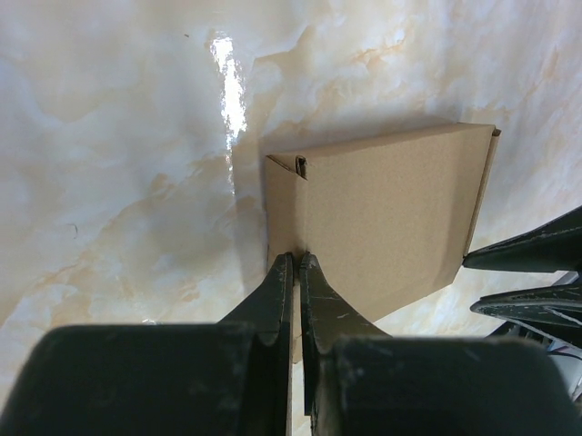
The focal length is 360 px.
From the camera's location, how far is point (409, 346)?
3.3cm

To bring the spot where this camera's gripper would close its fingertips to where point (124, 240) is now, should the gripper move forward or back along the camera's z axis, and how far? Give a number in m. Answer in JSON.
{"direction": "back", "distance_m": 0.021}

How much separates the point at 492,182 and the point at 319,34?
18.9cm

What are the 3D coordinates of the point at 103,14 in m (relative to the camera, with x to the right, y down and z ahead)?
(-0.055, -0.059, 0.100)

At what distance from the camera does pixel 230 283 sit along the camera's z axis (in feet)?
0.535

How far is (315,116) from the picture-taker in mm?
154

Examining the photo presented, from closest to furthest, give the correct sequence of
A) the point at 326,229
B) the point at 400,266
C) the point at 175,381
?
the point at 175,381 → the point at 326,229 → the point at 400,266

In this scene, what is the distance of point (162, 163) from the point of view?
12.5cm

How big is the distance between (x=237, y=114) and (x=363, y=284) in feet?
0.328

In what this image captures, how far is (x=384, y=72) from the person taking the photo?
165 mm

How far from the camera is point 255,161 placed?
0.479 ft

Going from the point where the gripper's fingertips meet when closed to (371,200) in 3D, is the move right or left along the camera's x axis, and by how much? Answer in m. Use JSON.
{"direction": "right", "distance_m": 0.032}

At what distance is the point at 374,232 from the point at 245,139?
0.236 ft

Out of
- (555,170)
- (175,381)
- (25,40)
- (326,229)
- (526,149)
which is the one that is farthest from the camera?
(555,170)

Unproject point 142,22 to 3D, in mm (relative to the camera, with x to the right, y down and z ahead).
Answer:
(-46, -59, 106)

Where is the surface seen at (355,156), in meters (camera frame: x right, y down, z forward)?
(0.023, -0.024, 0.140)

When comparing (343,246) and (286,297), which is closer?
(286,297)

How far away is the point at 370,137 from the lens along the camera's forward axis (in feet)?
0.576

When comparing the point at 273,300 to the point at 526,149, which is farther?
the point at 526,149

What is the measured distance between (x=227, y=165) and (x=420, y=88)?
111 mm

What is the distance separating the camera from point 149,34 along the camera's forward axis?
0.356ft

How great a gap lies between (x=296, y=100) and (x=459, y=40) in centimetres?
10.6

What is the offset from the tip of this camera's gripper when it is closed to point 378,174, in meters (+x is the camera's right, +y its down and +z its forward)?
(0.034, -0.038, 0.001)

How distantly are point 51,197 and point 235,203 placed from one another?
6.4 centimetres

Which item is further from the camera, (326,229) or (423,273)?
(423,273)

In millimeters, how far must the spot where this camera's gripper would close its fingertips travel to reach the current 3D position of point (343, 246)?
22

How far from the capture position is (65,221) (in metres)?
0.115
